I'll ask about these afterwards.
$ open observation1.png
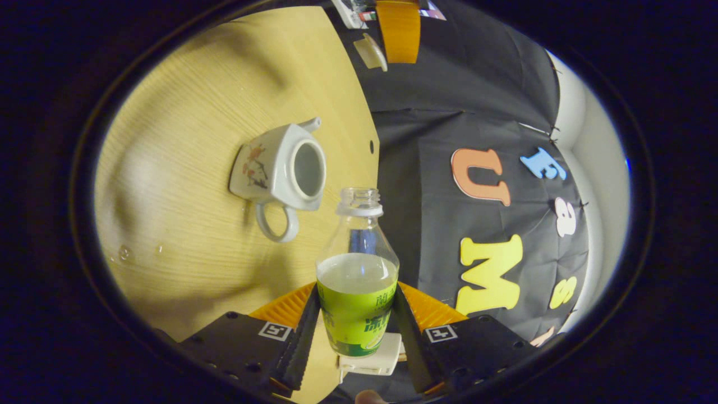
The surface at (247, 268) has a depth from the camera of 15.3 centimeters.
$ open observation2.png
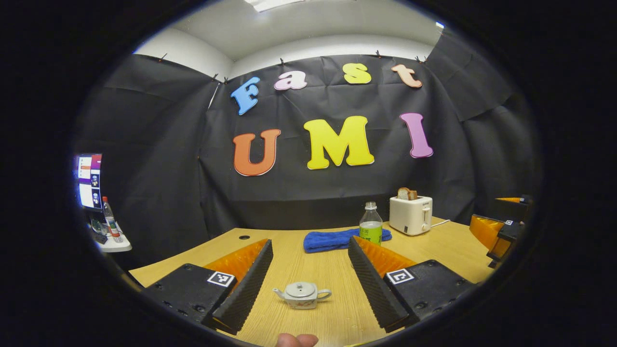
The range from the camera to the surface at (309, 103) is 82.0 centimeters.
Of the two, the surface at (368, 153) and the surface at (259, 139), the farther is the surface at (259, 139).
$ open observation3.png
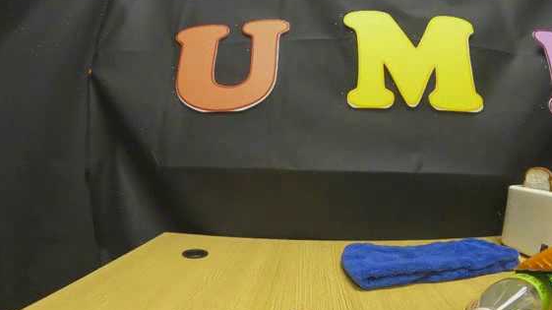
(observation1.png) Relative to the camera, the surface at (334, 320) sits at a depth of 10.3 centimeters.
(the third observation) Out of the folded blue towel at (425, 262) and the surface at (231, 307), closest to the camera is the surface at (231, 307).
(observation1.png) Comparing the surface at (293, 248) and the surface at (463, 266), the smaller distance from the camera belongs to the surface at (293, 248).
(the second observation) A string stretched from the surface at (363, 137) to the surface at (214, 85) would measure 129.4 centimeters.
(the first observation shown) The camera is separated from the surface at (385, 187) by 72.2 centimeters.
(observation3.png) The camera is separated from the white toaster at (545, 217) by 42.8 centimeters.
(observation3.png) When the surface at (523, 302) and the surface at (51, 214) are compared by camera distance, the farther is the surface at (51, 214).
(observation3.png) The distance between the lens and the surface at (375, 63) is 71.5 centimeters.
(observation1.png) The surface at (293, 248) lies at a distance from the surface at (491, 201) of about 77.9 centimeters.
